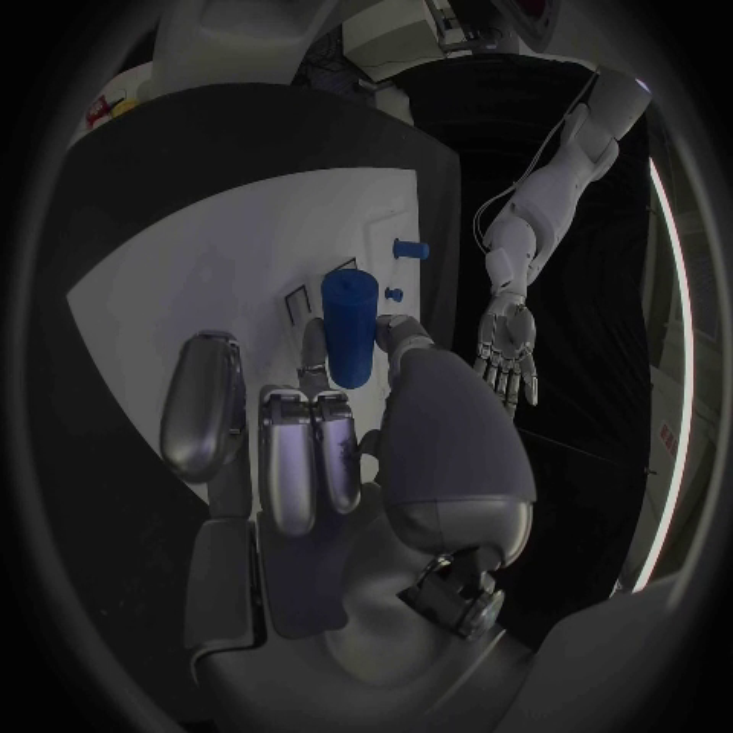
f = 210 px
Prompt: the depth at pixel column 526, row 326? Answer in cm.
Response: 24.9

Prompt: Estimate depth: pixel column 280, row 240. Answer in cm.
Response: 13.0

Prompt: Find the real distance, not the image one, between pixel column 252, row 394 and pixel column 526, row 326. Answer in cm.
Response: 35.2

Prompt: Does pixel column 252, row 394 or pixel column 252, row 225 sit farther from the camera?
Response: pixel column 252, row 394

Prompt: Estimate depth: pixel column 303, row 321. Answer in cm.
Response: 15.1

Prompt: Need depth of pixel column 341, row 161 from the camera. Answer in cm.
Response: 15.6

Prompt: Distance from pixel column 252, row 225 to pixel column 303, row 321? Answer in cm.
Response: 6.7

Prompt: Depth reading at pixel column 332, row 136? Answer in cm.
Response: 14.1

